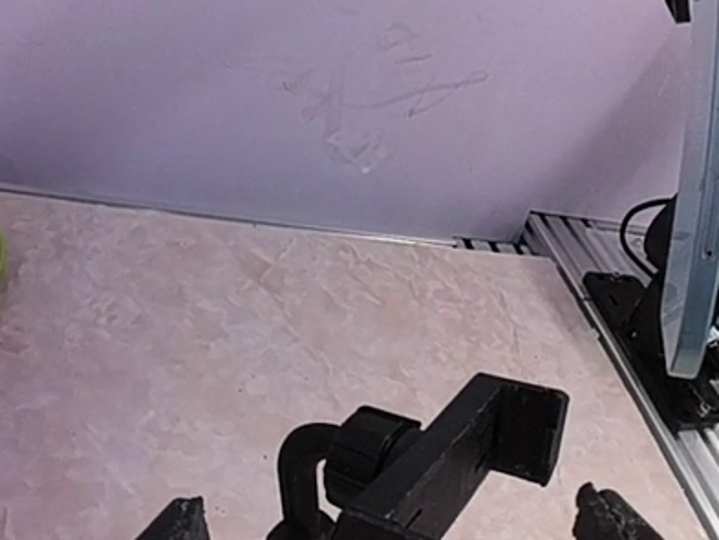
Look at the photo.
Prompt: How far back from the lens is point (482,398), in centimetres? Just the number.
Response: 15.0

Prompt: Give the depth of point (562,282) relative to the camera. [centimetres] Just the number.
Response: 60.9

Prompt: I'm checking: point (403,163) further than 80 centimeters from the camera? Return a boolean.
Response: False

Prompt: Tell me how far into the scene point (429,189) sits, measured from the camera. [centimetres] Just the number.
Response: 66.9

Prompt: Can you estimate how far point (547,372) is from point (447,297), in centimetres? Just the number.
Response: 10.8

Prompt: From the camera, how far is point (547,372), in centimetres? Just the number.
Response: 49.5

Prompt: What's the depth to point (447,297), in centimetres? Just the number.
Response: 54.7

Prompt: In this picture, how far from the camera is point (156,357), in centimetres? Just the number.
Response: 41.6

